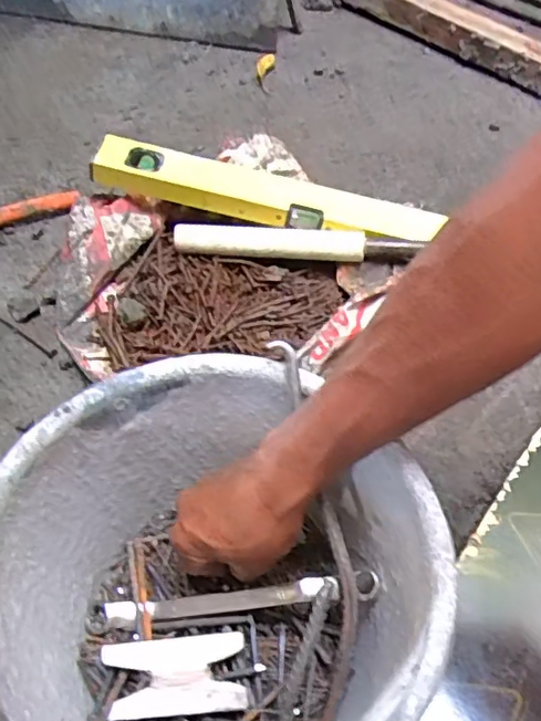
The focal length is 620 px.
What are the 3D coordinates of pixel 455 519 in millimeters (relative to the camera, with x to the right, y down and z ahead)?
(171, 147, 567)

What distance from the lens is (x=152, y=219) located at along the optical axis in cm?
73.6

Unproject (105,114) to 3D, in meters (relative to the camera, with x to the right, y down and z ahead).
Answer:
(-0.239, -0.355, 0.930)

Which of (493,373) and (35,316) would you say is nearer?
(493,373)

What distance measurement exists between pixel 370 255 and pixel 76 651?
1.640 feet

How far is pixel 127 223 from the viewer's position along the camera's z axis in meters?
0.719

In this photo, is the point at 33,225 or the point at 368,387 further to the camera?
the point at 33,225

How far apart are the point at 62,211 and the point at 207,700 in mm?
606

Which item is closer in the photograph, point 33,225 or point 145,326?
point 145,326

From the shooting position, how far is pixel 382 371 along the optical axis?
0.324 meters

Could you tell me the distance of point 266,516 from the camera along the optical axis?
38.4cm

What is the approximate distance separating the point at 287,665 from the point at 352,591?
8.7cm

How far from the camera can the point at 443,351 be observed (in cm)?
30.2

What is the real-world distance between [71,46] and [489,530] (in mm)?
950

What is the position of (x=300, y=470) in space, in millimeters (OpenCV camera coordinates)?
(17, 65, 361)

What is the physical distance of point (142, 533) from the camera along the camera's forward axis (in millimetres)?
516

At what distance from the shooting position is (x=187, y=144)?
2.932 ft

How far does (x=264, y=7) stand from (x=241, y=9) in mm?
37

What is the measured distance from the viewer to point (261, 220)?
0.724 m

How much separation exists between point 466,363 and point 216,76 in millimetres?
840

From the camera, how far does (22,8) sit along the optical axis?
1.059 metres

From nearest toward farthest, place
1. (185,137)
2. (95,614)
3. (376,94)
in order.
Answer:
1. (95,614)
2. (185,137)
3. (376,94)

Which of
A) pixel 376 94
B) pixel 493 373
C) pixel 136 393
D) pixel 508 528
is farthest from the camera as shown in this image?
pixel 376 94
